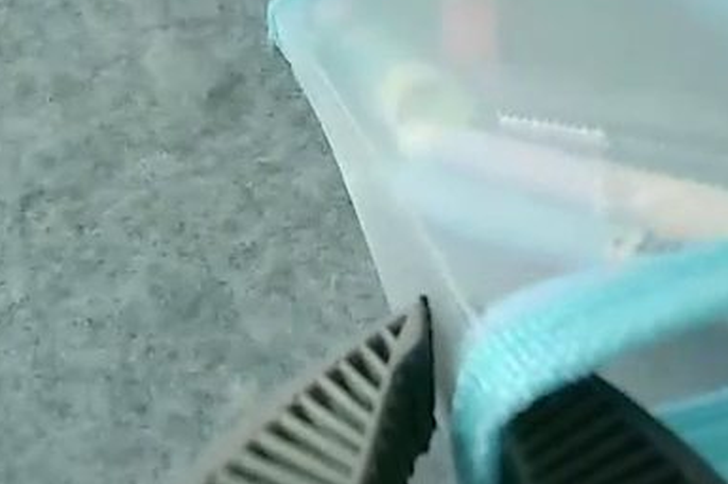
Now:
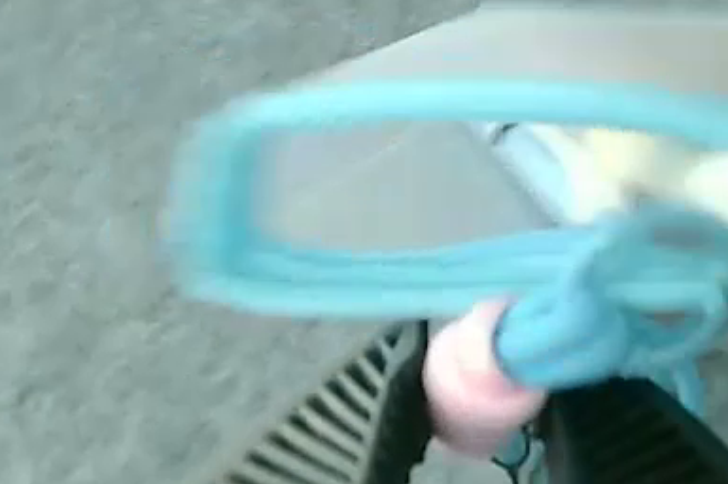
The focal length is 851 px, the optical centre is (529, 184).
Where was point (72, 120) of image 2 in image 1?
out of view
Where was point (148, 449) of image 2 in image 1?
[154, 295]
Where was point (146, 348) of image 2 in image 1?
[170, 187]
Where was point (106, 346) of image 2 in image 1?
[127, 172]
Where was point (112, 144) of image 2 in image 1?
out of view
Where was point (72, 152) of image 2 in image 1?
out of view
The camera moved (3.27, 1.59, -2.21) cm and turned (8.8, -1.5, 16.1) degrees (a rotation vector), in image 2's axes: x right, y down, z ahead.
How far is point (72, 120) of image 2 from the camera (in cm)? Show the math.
In image 1: out of view, so can't triangulate
Estimated depth ≈ 34.9 cm
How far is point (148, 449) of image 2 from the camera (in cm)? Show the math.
In image 1: (154, 295)
Lens distortion: small
With the camera's turn undone = (154, 295) rotated by (-8.8, 1.5, -16.1) degrees = (230, 530)
Disparity in x = 230 - 148 = 82 px
Pixels from centre = 230 - 529 = -299 px
Depth = (focal length × move right - pixels from centre × move ahead) / disparity = (851 × 3.27 - (-299) × (-2.21)) / 82 = (2782.77 - 660.79) / 82 = 2121.98 / 82 = 25.9 cm
